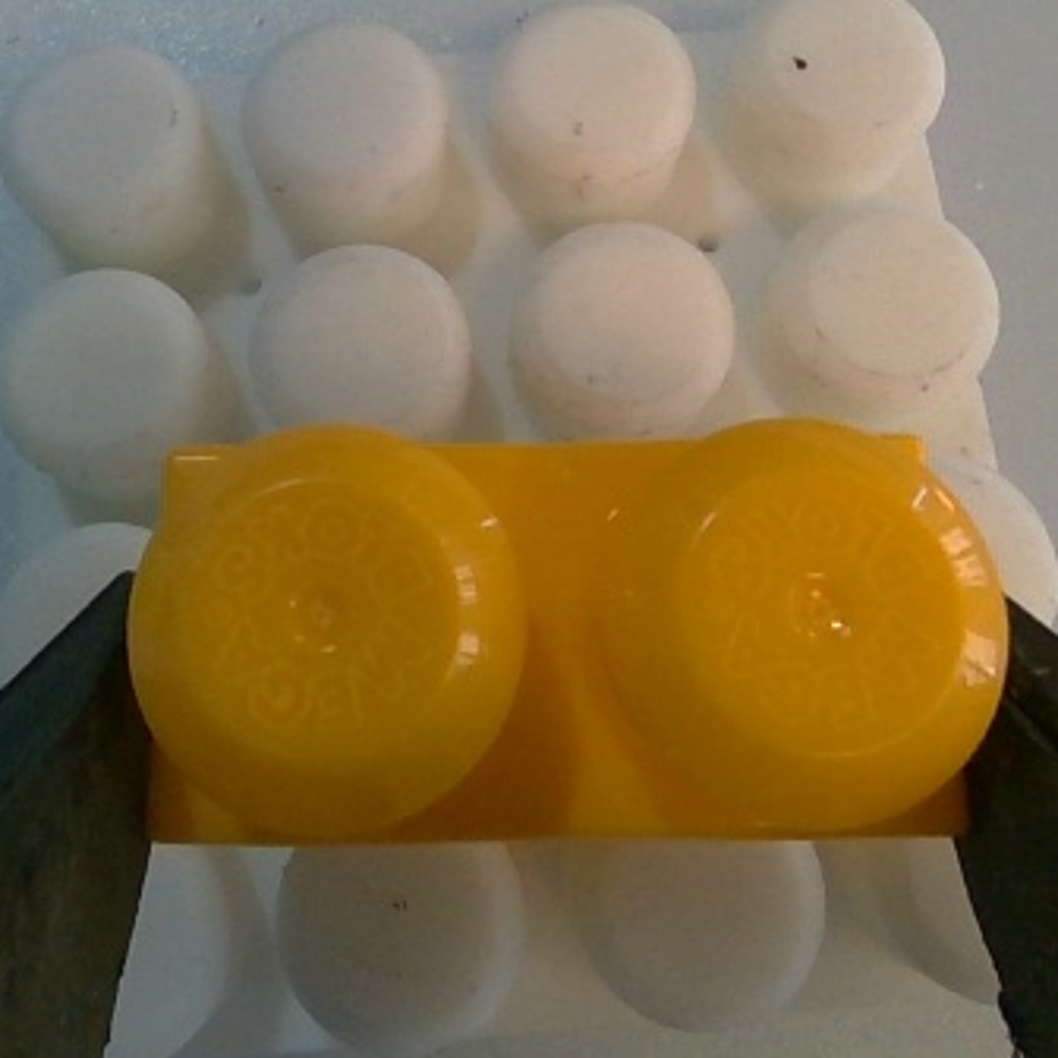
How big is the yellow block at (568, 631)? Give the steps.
Real size ≈ 5.5 cm
Endpoints: (130, 638), (1005, 626)
Size in pixels = √((1005 − 130)² + (638 − 626)²) = 875 px
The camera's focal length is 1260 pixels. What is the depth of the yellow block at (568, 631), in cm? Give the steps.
Distance from the camera = focal length × real size / size in pixels = 1260 × 5.5 / 875 = 7.9 cm
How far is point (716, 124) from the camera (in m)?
0.162
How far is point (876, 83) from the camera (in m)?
0.154
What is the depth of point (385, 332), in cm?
14.9
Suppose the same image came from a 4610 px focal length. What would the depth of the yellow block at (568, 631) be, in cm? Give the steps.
Distance from the camera = focal length × real size / size in pixels = 4610 × 5.5 / 875 = 29.0 cm
